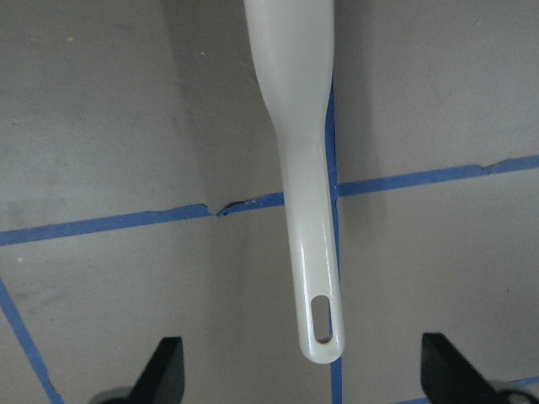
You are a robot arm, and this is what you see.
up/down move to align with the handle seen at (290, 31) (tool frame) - Up 132 mm.
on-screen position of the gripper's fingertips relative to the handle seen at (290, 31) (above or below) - Below.
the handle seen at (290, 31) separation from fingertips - 134 mm.
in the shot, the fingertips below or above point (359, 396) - Above.
